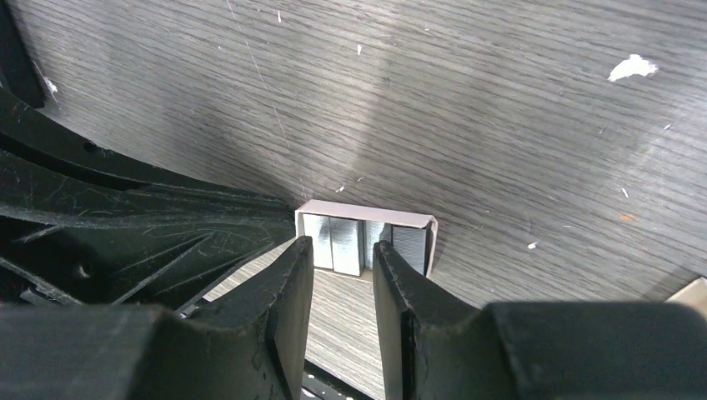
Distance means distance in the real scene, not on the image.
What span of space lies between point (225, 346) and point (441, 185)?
107mm

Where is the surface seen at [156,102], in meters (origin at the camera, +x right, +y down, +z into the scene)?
(-0.097, -0.051, 0.180)

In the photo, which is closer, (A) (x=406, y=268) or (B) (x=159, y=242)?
(A) (x=406, y=268)

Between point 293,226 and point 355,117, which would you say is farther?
point 293,226

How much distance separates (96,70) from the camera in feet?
0.619

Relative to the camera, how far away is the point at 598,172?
0.371 ft

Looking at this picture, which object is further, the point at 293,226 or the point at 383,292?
the point at 293,226

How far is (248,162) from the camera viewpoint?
0.171 m

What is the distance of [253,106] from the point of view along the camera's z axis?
0.157m

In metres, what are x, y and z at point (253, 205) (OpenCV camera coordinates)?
(-0.041, 0.000, 0.155)

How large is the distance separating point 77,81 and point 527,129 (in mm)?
228

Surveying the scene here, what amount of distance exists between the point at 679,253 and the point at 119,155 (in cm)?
19.7

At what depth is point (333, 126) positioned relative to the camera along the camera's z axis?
0.476 feet

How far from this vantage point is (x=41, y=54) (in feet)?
0.661

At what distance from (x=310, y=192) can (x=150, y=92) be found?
0.321ft

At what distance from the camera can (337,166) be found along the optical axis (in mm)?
152

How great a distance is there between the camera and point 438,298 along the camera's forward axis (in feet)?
0.276

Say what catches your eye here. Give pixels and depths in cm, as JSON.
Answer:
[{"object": "white cardboard tray", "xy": [367, 212], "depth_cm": 15.2}]
